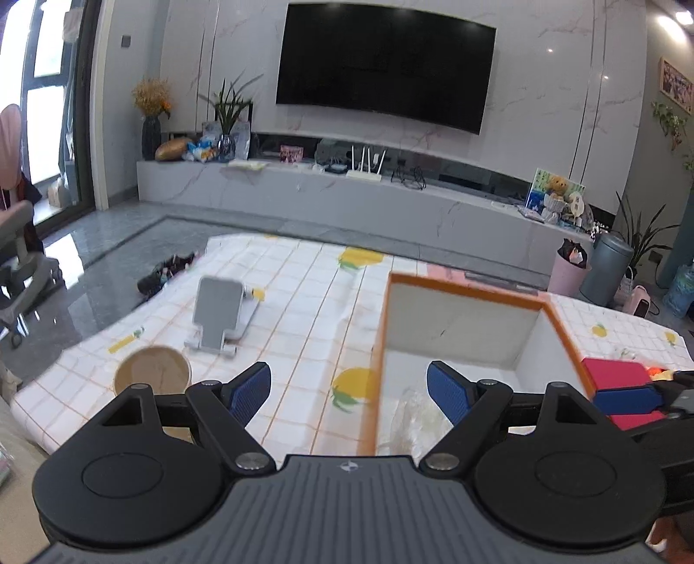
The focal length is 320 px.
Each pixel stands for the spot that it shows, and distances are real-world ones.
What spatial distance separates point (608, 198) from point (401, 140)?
1.484 metres

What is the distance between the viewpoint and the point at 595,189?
63.48 inches

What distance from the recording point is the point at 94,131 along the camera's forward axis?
58.94 inches

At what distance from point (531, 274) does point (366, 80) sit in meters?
1.466

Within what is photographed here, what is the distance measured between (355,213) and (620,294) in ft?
5.790

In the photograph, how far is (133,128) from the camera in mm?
1799

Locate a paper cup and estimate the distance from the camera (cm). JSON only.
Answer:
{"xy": [152, 375], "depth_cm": 25.4}

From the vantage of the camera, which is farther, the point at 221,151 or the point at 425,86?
the point at 221,151

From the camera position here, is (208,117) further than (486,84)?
Yes

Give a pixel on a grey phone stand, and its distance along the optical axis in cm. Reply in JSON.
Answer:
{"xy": [218, 314], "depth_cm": 38.7}

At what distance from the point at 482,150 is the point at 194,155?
1802mm

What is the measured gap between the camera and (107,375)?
1.056ft

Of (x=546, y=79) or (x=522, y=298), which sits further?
(x=546, y=79)

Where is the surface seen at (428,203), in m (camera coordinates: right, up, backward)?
(0.431, 0.465, -1.673)

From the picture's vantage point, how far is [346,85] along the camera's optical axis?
1.562 meters

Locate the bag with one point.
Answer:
(412, 411)

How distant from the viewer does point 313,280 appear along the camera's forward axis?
22.22 inches

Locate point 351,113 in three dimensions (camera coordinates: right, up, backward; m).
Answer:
(0.018, 1.046, -1.723)

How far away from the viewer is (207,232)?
64.21 inches

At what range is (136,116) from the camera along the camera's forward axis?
1771 mm
